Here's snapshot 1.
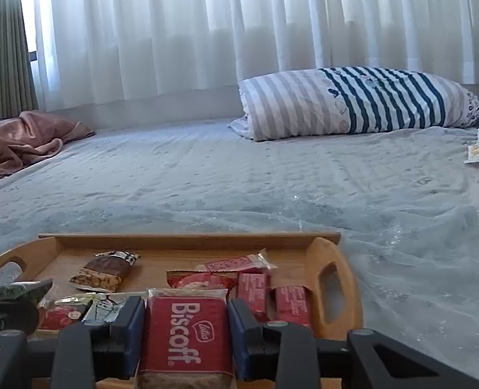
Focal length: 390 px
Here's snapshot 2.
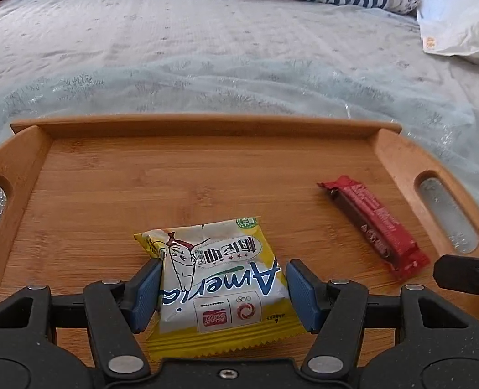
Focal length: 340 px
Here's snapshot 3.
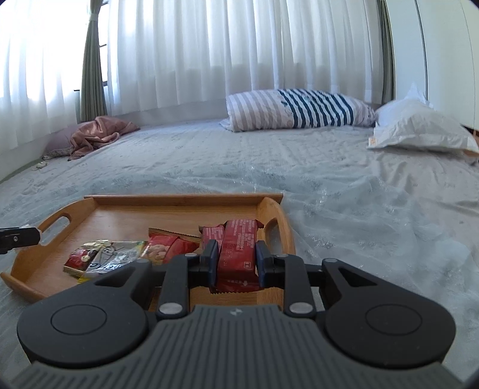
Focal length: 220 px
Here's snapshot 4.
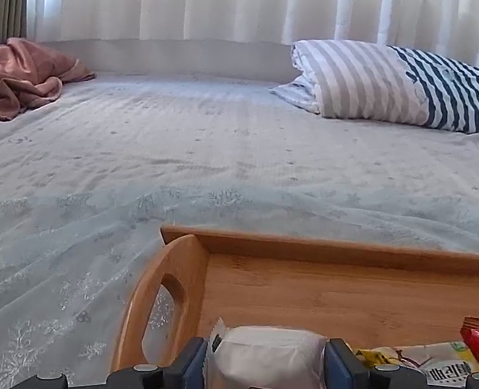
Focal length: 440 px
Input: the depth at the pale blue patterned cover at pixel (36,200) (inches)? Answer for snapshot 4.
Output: About 15.9in from the camera.
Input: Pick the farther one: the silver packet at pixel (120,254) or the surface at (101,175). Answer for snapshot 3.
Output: The surface at (101,175) is the farther one.
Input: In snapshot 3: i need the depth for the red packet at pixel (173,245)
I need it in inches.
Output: The depth is 8.2in.
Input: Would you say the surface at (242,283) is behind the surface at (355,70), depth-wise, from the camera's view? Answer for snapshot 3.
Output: no
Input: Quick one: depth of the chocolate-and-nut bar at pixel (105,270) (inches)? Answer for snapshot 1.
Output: The depth is 14.6in.
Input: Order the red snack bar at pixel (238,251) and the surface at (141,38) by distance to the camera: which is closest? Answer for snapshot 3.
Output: The red snack bar at pixel (238,251), I think.
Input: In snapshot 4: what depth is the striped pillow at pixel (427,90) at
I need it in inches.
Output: 44.3in, roughly.
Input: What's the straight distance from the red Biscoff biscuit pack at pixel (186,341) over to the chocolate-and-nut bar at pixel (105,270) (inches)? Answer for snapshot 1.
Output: The distance is about 11.0in.
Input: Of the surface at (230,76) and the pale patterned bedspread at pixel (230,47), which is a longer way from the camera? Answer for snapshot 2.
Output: That's the pale patterned bedspread at pixel (230,47).
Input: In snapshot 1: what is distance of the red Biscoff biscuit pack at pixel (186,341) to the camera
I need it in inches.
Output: I'd say 4.7in.
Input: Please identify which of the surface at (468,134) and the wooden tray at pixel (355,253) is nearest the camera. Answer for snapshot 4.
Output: Looks like the wooden tray at pixel (355,253).
